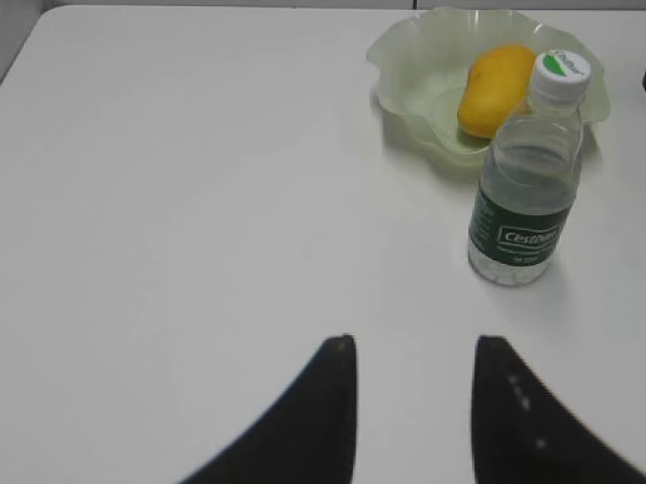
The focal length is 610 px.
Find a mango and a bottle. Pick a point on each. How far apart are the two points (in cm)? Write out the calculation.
Mango: pixel (498, 75), depth ≈ 53.3 cm
Bottle: pixel (532, 166), depth ≈ 36.4 cm
Difference in the image plane ≈ 9.3 cm
Depth difference = 53.3 − 36.4 = 16.9 cm
Total distance = √(difference in the image plane² + depth difference²) = √(9.3² + 16.9²) = 19.3 cm
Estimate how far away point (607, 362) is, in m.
0.41
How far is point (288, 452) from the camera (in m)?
0.08
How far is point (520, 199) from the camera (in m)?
0.38
